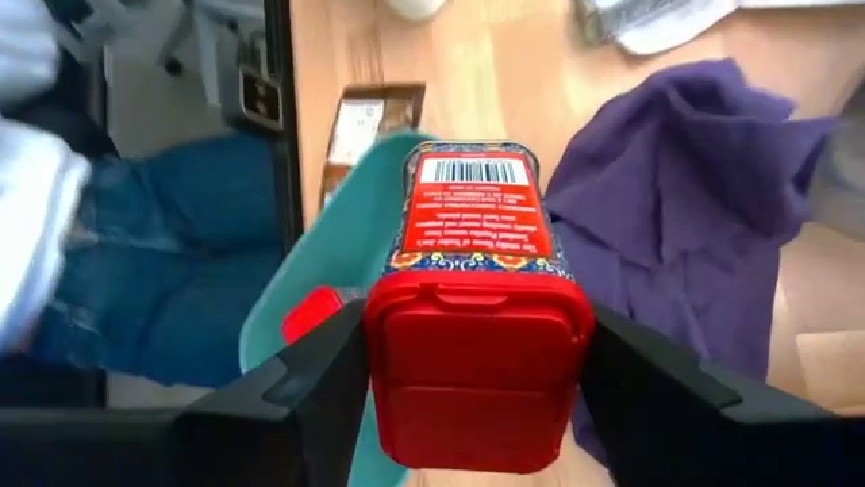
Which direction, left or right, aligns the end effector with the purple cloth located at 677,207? right
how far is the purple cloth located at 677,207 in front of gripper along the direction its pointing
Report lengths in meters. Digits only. 0.123
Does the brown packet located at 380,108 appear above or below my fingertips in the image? above
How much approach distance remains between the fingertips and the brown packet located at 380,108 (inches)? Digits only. 11.2
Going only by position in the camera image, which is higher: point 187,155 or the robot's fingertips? point 187,155
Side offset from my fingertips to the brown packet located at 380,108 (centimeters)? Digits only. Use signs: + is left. +5.2
